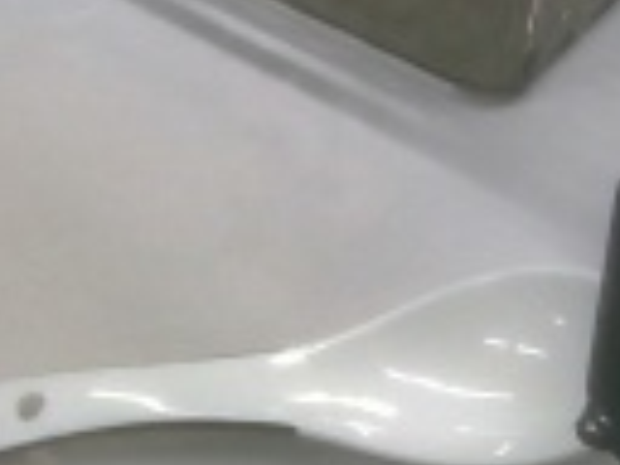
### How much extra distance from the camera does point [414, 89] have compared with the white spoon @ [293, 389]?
Roughly 6.6 centimetres

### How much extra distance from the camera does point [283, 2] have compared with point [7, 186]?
Roughly 4.6 centimetres

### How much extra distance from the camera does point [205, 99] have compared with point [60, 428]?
Roughly 7.6 centimetres

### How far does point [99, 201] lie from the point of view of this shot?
Roughly 25.3 centimetres

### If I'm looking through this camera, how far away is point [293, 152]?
Roughly 26.5 centimetres

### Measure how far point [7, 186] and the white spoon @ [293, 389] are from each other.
Roughly 9.3 centimetres

